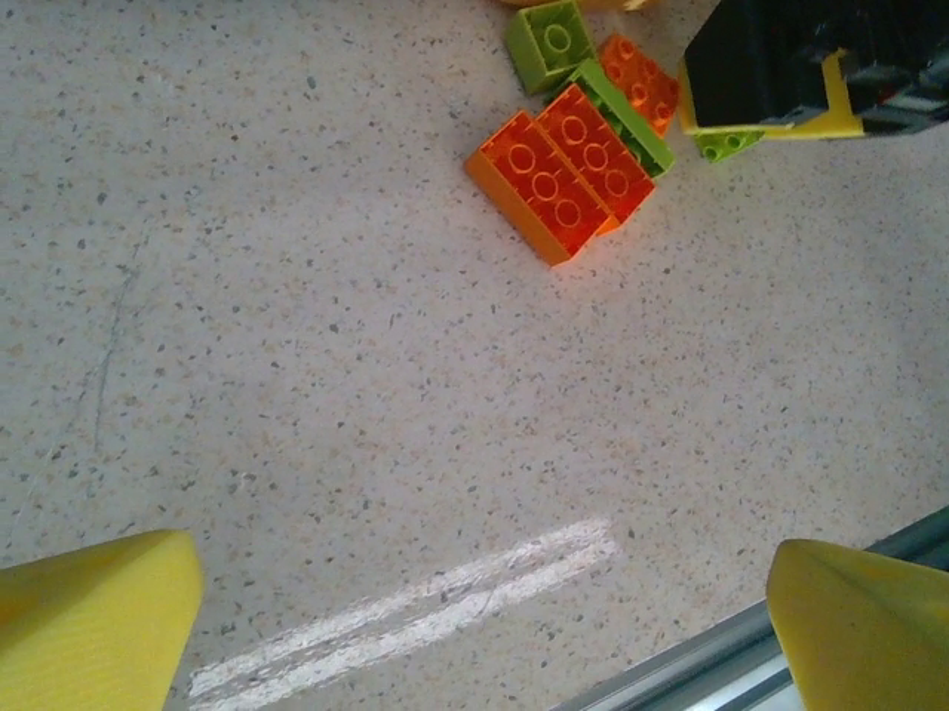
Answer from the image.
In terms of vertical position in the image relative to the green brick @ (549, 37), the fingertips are further down.
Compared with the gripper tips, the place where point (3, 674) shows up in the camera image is lower.
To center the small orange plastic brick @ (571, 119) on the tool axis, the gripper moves 39 mm right and 49 mm up.
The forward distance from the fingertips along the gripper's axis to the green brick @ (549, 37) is 243 mm.
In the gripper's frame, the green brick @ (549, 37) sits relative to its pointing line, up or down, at 83 mm up.
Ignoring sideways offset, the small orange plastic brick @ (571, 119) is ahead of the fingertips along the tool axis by 219 mm.
